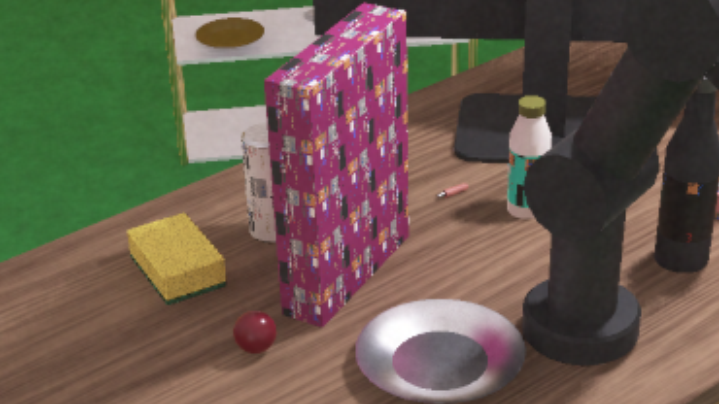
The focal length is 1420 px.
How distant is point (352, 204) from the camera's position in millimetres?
1497

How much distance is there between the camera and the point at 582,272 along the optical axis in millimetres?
1405

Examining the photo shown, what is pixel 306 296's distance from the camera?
1.493 m

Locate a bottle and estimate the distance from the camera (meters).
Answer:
(525, 150), 1.626 meters

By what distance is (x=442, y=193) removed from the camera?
5.623 feet

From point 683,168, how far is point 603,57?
544mm

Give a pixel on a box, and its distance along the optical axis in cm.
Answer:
[339,160], 144.4 cm

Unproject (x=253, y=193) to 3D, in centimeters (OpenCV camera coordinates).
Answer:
(-12.0, -1.0, 161.2)

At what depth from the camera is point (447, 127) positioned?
1.867m

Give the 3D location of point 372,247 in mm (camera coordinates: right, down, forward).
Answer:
(14, 51, 1566)

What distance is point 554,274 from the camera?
143.0 centimetres

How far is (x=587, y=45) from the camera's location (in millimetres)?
2056

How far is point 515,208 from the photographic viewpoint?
5.489ft
